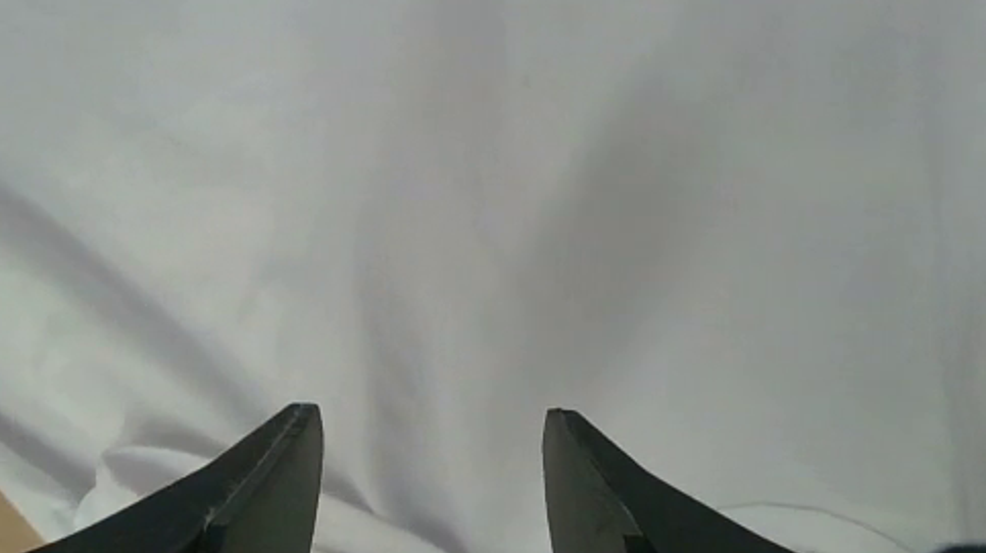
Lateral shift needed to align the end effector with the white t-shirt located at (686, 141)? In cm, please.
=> 7.7 cm to the right or so.
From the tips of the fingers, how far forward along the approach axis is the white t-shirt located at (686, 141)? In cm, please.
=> 11.8 cm from the fingertips.
